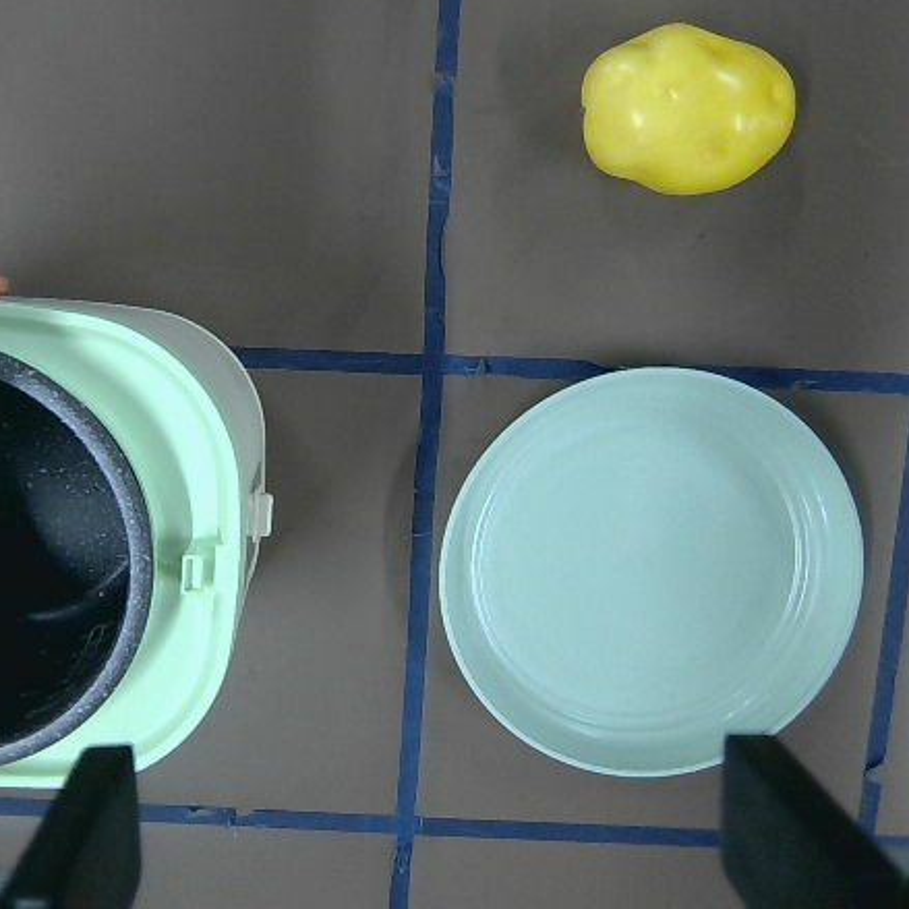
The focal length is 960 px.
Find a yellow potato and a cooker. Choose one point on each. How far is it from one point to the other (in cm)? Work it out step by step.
Yellow potato: at (688, 106), depth ≈ 40.2 cm
Cooker: at (206, 413), depth ≈ 30.3 cm
Gap across the image ≈ 22.7 cm
Depth gap = 40.2 - 30.3 = 9.9 cm
Total distance = sqrt(gap across the image^2 + depth gap^2) = sqrt(22.7^2 + 9.9^2) = 24.8 cm
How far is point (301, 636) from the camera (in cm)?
48.3
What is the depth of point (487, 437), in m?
0.47
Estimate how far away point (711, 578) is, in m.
0.47
